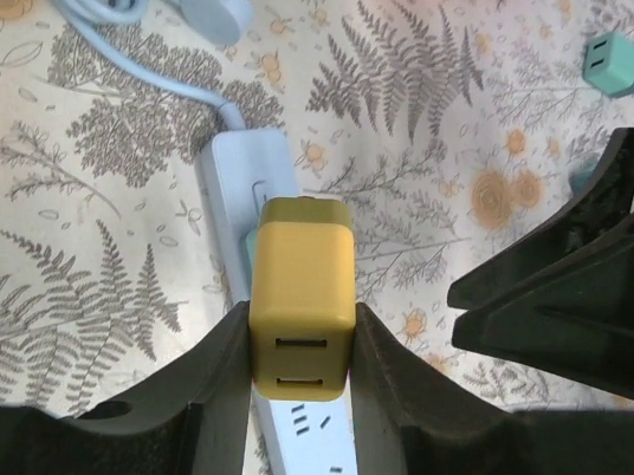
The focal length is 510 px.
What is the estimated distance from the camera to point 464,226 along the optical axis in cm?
37.4

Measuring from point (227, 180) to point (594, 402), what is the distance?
371 mm

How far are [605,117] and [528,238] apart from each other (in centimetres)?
28.3

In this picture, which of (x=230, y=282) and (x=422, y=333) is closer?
(x=230, y=282)

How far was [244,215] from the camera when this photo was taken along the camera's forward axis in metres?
0.27

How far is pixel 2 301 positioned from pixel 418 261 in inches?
9.72

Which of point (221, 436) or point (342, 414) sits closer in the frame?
point (221, 436)

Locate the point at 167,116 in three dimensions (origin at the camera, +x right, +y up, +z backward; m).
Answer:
(-0.082, 0.066, -0.278)

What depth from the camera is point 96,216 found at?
10.14 inches

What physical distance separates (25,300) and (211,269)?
0.303 feet

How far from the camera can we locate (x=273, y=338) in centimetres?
12.0

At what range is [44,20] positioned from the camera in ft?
0.83

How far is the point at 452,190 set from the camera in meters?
0.37

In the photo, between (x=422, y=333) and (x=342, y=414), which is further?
(x=422, y=333)

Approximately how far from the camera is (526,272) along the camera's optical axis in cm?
25.3

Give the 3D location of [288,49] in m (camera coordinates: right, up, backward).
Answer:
(-0.018, 0.117, -0.316)

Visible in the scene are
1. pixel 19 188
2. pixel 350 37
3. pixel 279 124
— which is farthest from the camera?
pixel 350 37

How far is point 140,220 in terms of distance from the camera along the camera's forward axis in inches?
10.53

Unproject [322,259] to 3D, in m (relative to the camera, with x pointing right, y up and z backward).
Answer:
(0.001, -0.006, -0.129)

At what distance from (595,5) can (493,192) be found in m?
0.23

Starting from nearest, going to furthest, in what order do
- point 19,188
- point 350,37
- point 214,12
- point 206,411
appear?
1. point 206,411
2. point 19,188
3. point 214,12
4. point 350,37

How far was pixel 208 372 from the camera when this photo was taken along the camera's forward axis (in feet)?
0.30
